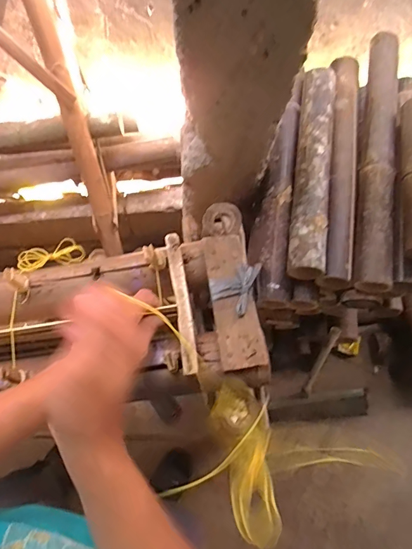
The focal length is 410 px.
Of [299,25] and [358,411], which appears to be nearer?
[299,25]

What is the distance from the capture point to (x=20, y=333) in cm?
50.6

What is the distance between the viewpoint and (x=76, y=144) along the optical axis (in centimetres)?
100.0

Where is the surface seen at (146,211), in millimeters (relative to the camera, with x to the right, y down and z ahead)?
(-187, -197, 1279)

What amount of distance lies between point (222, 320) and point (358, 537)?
117.4cm

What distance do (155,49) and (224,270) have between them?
1.091 meters

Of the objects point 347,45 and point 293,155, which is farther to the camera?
point 347,45

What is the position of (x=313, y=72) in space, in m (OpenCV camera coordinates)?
(0.224, -0.421, 0.852)

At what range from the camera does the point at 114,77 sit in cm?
139.9

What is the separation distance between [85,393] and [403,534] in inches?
56.91

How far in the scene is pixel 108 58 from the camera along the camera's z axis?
133.6 cm

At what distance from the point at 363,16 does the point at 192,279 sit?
1.218m

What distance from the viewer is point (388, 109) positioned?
2.706 feet

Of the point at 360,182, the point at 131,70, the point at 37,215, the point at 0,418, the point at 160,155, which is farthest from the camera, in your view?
the point at 131,70

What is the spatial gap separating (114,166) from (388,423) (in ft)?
3.950

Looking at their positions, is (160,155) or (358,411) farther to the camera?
(358,411)

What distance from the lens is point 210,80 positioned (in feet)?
1.924

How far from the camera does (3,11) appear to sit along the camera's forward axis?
117.7 cm

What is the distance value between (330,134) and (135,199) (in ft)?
2.194

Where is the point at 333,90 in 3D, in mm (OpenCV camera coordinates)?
(262, -377, 839)

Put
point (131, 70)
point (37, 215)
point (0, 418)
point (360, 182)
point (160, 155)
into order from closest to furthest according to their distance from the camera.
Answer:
point (0, 418) → point (360, 182) → point (160, 155) → point (37, 215) → point (131, 70)

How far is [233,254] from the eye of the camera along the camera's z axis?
55.8cm

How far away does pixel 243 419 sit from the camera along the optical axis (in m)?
0.544
